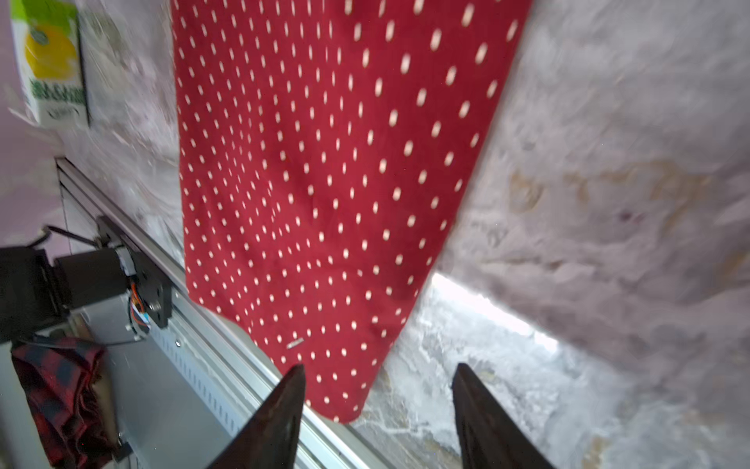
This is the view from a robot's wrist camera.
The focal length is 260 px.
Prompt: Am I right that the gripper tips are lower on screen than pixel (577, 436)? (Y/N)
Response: N

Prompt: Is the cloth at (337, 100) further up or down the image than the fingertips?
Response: Up

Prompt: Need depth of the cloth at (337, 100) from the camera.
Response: 14.1 centimeters

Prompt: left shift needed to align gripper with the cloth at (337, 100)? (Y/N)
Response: Y

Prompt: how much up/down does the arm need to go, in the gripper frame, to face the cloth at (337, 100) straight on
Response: Up by 8.3 centimeters

